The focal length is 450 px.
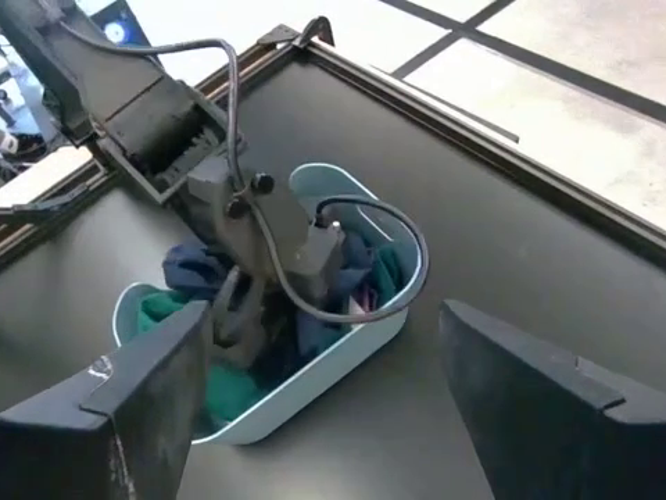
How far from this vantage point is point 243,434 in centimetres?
40.3

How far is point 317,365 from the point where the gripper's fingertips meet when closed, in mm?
304

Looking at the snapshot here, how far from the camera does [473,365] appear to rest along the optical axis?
3.65 inches

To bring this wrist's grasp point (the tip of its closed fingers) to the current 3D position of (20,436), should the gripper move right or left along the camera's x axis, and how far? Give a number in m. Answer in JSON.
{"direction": "left", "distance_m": 0.029}

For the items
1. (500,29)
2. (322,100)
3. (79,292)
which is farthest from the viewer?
(500,29)

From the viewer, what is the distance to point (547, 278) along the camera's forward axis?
1.626ft

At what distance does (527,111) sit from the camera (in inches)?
69.11

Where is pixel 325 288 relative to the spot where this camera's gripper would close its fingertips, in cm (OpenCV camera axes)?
(-0.8, 1.3, 26.6)

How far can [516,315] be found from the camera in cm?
48.0

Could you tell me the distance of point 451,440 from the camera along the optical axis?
428mm

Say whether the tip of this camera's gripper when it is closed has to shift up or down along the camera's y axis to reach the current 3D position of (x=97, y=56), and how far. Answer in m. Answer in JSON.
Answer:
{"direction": "up", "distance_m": 0.156}

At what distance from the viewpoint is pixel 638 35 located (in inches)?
73.61

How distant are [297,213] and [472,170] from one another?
34.1 centimetres

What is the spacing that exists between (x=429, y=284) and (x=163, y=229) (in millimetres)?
375

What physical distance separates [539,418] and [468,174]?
544mm

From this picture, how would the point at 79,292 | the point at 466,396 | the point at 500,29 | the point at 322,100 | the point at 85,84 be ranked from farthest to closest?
the point at 500,29
the point at 322,100
the point at 79,292
the point at 85,84
the point at 466,396

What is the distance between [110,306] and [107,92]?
0.36 meters

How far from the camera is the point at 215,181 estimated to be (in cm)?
28.8

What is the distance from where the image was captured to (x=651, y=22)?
189.6cm

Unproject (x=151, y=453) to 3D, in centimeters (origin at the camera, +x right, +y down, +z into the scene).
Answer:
(-2.8, 3.2, 6.9)

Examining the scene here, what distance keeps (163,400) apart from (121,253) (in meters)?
0.62

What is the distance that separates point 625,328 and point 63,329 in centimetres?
64.8

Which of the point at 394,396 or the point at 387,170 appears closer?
the point at 394,396

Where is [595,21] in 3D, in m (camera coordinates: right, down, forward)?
(1.086, -0.948, 1.968)

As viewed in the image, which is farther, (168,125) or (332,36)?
(332,36)

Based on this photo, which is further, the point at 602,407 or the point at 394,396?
the point at 394,396

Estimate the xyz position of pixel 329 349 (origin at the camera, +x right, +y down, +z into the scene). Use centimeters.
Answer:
(-0.4, 8.6, 39.8)
